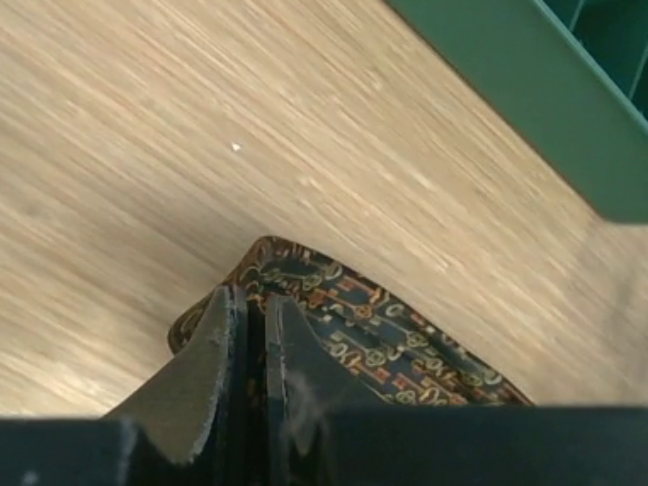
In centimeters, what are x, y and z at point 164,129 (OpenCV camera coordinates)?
(-7.3, -5.1, 29.8)

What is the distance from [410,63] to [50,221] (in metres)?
0.220

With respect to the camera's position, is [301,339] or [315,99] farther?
[315,99]

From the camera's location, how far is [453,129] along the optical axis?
400mm

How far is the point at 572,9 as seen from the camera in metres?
0.368

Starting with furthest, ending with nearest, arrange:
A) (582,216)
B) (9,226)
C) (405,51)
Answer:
(582,216), (405,51), (9,226)

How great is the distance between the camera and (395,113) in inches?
14.81

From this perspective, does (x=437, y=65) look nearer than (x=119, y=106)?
No

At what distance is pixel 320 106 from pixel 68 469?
1.072ft

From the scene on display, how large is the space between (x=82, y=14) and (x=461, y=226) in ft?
0.784

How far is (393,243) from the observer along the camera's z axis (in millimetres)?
371

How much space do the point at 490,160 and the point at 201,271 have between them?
203 mm

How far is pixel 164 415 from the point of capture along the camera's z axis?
0.264 feet

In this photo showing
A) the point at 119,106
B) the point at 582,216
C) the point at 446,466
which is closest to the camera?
the point at 446,466

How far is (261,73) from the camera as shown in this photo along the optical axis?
32.8cm

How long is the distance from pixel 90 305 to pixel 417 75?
22.4cm

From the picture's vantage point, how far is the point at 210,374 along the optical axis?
96 millimetres

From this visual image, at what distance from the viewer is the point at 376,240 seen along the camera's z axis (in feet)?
1.195

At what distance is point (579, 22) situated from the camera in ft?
1.485

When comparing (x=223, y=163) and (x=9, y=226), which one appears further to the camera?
(x=223, y=163)

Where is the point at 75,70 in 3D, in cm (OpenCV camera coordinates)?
(-10.6, -7.4, 27.6)

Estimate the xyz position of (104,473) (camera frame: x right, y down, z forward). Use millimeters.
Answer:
(-11, 11, 32)

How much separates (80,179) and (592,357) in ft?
1.165
